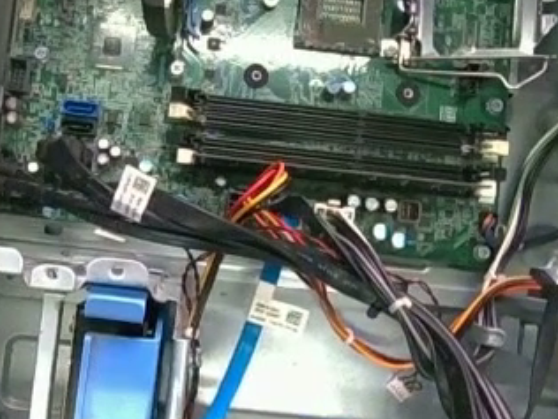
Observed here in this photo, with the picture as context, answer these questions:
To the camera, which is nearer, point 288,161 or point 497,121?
point 288,161

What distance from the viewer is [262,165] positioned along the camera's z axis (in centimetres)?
32.2

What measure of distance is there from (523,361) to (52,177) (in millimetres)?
218

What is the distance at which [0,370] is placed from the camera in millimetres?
334

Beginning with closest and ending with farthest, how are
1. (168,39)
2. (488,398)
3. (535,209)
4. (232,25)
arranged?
(488,398)
(168,39)
(232,25)
(535,209)

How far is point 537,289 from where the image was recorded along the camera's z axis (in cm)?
32.0

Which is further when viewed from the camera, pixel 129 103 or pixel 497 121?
pixel 497 121

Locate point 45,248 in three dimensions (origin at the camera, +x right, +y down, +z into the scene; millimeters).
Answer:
(-115, 19, 334)

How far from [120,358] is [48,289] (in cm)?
2.8

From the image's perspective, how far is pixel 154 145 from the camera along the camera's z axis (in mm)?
334

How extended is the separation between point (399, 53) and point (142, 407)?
0.737ft

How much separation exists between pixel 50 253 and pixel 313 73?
156 millimetres

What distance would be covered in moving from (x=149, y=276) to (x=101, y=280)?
13mm

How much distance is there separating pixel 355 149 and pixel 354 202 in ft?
0.09

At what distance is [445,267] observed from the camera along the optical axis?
358 mm

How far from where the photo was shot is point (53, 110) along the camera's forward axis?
1.077 ft

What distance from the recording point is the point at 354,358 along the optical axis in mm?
359

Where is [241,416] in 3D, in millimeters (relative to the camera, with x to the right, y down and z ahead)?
(-19, 103, 350)

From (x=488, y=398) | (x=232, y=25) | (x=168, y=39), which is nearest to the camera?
(x=488, y=398)

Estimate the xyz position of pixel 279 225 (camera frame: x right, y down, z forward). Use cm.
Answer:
(0.0, 0.7, 29.1)

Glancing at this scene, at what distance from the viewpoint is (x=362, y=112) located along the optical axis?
0.34 m

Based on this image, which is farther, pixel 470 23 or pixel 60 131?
pixel 470 23

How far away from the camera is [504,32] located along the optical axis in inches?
14.09
